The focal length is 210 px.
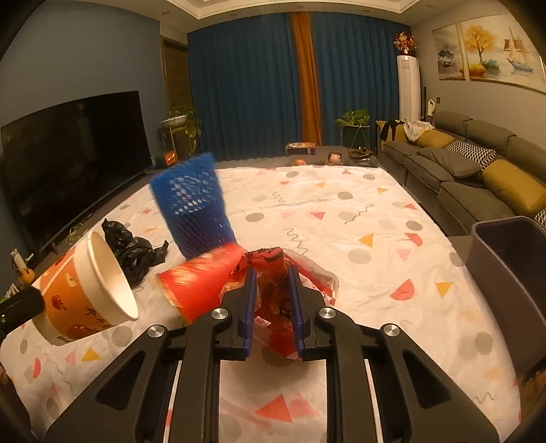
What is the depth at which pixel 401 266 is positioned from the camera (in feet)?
0.760

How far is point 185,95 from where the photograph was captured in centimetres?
265.4

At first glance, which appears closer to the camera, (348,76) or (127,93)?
(127,93)

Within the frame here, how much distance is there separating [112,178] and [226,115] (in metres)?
2.155

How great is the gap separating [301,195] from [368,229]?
0.165 m

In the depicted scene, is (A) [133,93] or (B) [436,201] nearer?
(B) [436,201]

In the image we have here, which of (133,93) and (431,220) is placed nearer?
(431,220)

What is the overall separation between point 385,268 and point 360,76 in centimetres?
336.3

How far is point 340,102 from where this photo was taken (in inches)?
105.38

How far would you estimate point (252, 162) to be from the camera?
10.029 ft

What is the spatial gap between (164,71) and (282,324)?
3.146 meters

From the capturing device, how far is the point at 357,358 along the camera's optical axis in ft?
0.175

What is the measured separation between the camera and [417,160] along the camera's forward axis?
1499 millimetres

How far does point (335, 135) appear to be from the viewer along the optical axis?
2.947 metres

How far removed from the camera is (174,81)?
230.6 centimetres

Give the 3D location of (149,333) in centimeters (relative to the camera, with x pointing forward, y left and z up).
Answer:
(6.0, 4.5, -4.1)

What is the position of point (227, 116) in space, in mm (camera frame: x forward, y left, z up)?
(2953, 703, 1679)

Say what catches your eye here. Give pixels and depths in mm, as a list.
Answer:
- red wrapper (273, 269): 119 mm
